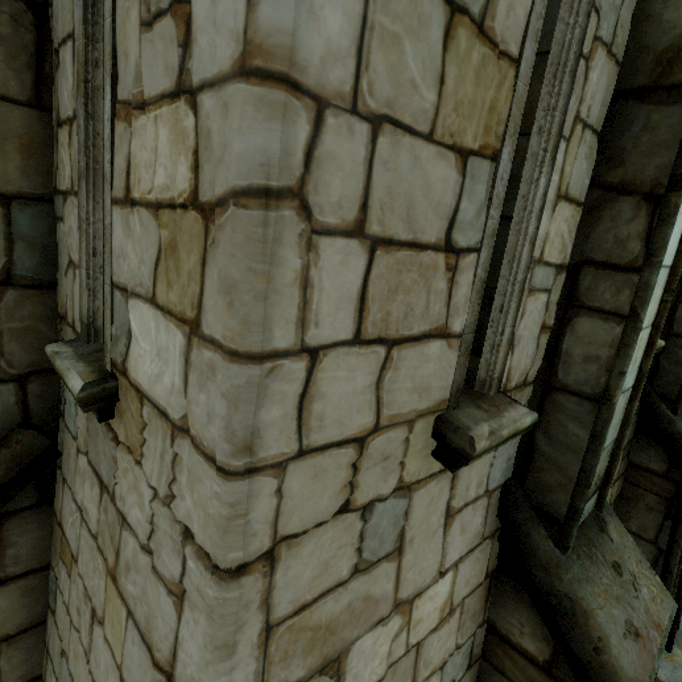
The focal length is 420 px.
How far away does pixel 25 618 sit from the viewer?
2294 mm

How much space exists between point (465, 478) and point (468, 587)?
687 millimetres

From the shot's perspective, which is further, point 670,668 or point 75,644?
point 670,668

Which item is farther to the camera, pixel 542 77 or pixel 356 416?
pixel 542 77

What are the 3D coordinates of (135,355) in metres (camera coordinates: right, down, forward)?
(-0.60, 0.04, 1.25)

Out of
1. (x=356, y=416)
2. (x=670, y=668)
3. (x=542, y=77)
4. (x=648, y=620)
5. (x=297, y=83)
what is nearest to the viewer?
(x=297, y=83)

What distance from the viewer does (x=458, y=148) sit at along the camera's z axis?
1.09 meters

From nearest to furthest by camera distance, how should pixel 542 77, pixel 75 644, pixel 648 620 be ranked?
pixel 542 77, pixel 75 644, pixel 648 620

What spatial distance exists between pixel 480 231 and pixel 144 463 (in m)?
1.22

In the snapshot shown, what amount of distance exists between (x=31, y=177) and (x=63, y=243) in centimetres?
30

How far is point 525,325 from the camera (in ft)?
5.69

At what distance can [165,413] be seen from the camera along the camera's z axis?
1110 mm

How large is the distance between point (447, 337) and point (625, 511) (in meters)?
4.40

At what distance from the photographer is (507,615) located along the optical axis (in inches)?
87.0

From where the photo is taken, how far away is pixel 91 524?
5.71ft

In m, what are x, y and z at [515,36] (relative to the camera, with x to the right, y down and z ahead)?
(0.47, -0.83, 1.12)

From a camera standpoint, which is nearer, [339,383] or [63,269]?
[339,383]

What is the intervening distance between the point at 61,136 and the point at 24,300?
723 mm

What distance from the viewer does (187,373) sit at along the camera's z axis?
0.99 m

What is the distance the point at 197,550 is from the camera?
1060 mm

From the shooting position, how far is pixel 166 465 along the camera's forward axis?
115 cm

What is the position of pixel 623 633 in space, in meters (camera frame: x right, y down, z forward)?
(1.27, 1.32, 1.93)

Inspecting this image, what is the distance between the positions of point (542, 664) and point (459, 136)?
244 cm
